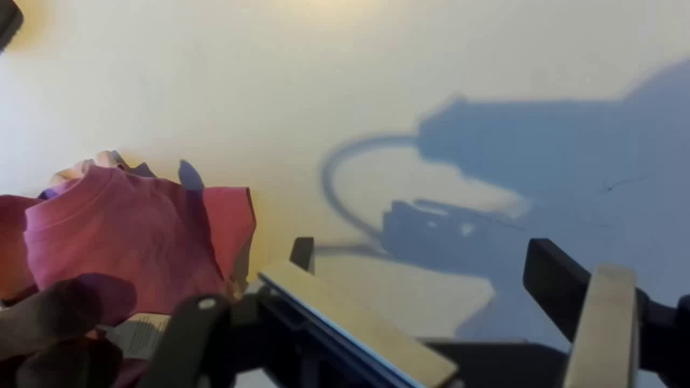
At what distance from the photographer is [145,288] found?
0.255m

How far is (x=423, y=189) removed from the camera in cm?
27.7

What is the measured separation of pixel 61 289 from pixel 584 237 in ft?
1.041

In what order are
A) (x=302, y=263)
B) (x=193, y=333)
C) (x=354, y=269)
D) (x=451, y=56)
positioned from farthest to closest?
(x=354, y=269), (x=451, y=56), (x=302, y=263), (x=193, y=333)

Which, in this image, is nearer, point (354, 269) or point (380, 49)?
point (380, 49)

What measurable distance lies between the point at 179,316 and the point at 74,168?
29.3cm

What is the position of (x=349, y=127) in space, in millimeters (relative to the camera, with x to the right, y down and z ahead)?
(1, -46, 268)

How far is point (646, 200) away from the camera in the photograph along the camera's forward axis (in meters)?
0.249

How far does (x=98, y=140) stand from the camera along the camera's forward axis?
0.310 m

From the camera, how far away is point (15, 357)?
0.665 ft

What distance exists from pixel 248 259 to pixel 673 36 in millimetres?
315

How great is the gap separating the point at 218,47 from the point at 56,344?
0.647 ft

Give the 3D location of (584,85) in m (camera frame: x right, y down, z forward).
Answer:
(0.138, -0.064, 0.230)

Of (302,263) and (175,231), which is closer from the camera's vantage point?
(302,263)

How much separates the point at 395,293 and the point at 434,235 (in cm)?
6.2

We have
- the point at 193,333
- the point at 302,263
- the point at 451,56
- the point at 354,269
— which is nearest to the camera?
the point at 193,333

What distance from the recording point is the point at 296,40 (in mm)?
252

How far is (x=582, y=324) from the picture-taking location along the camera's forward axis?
9.2 cm

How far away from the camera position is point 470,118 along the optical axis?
25.0 cm

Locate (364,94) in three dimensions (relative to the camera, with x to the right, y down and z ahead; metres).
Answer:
(0.011, -0.066, 0.257)

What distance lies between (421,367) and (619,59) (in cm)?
22.9

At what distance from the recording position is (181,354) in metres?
0.083
